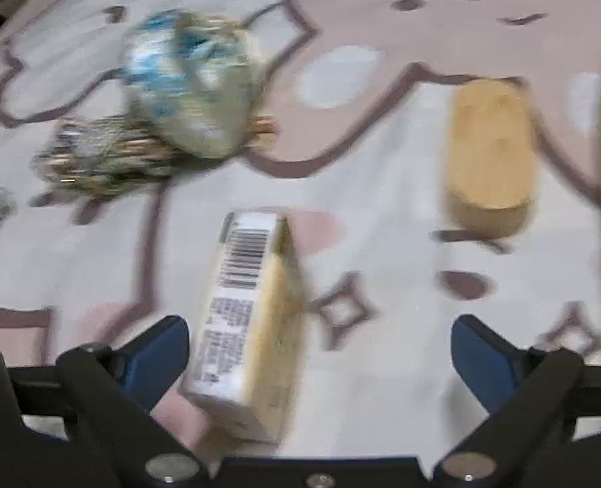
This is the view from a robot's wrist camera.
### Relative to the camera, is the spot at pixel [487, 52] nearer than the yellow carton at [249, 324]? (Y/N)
N

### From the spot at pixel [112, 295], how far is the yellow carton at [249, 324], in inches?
around 4.2 inches

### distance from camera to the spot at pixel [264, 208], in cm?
around 25.4 centimetres

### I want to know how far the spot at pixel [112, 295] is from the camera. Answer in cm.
around 23.6 centimetres

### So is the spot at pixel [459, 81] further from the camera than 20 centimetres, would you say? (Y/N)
Y

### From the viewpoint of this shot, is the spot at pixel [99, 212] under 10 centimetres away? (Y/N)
N

